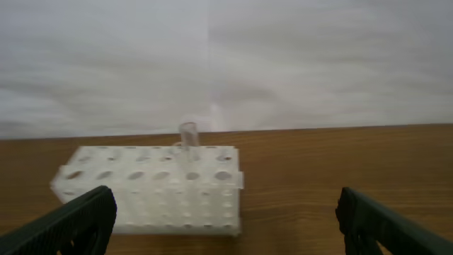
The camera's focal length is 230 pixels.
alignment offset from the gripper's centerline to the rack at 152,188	left 7.6 centimeters / down 8.9 centimeters
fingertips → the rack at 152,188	15.6 centimeters
